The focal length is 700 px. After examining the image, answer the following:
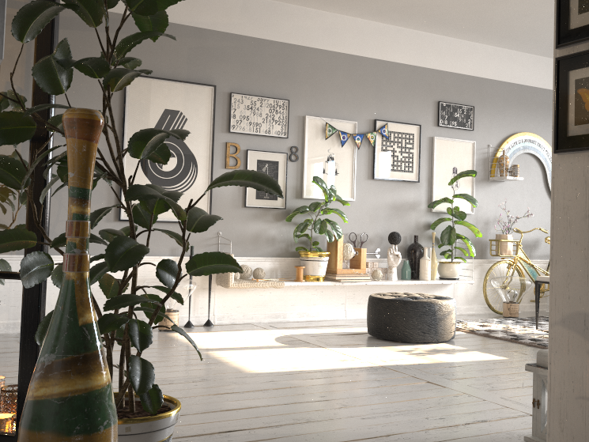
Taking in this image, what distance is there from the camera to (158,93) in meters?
5.98

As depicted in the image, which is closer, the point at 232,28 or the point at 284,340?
the point at 284,340

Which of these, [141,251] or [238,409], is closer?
[141,251]

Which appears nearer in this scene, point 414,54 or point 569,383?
point 569,383

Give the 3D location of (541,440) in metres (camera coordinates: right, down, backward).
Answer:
(1.02, 0.91, -2.91)

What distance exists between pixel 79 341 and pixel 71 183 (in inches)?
13.7

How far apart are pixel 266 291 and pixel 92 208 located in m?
1.75

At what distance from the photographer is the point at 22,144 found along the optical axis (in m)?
2.66

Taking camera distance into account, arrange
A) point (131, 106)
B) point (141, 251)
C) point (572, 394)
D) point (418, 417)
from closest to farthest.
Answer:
point (141, 251)
point (572, 394)
point (418, 417)
point (131, 106)

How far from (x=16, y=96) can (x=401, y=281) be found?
5.11 meters

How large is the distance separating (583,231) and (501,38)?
5.54 metres

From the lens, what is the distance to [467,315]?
753cm

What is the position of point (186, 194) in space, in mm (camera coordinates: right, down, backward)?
(-941, -235, -6103)

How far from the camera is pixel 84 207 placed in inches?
62.1

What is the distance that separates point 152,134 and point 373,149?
5035mm

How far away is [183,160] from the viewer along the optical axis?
20.0 ft

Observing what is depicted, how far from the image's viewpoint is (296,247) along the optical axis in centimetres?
664

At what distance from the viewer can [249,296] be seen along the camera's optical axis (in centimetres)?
641

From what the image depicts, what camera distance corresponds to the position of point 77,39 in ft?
18.7

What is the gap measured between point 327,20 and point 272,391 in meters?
4.20

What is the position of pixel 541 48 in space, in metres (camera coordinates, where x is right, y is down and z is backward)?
(2.80, -1.96, -7.82)

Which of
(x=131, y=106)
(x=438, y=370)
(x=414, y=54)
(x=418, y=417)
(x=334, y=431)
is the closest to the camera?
(x=334, y=431)

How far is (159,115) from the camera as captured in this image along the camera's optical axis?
599 centimetres
